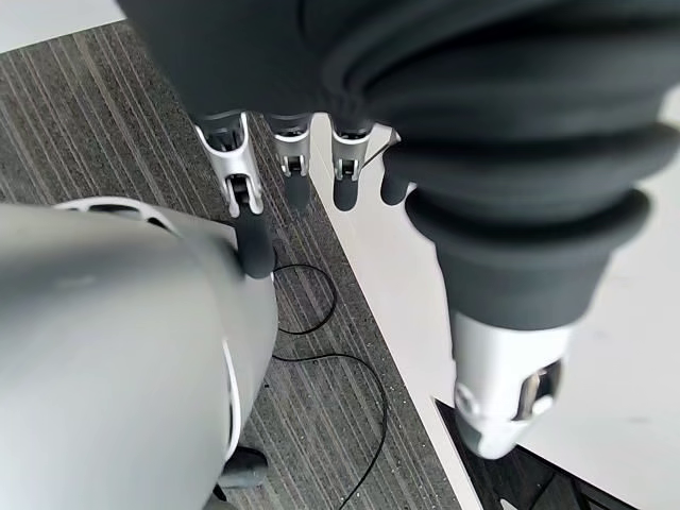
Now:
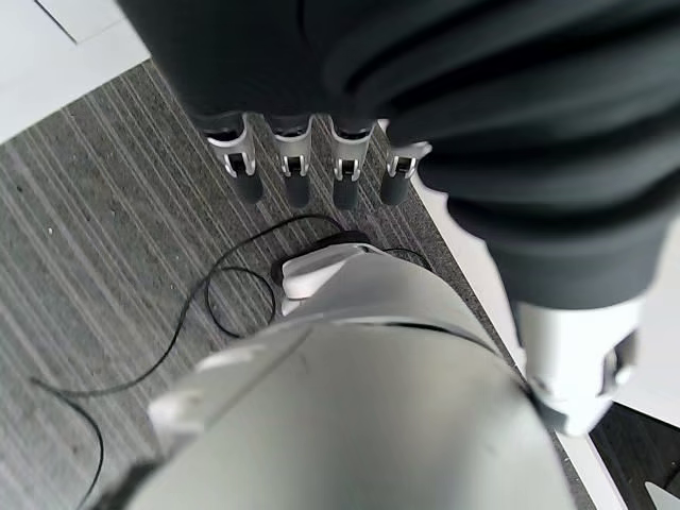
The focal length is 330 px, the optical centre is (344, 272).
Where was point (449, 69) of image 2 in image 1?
on the gripper
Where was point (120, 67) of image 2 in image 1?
[9, 47]
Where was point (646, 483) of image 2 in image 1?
[501, 500]
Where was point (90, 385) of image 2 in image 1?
out of view
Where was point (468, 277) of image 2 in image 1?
[364, 302]
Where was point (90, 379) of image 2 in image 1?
out of view
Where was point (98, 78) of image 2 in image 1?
out of view
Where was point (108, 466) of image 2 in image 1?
out of view
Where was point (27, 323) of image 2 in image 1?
out of view
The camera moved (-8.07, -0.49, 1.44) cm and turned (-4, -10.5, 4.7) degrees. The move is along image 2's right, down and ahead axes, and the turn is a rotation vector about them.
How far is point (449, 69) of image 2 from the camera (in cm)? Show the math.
Match in image 1: it moves with the camera, so can't triangulate
Depth ≈ 5.2 cm
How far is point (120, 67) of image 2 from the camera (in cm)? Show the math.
Match in image 1: (9, 47)
Lens distortion: too large to triangulate
Depth ≈ 56.8 cm
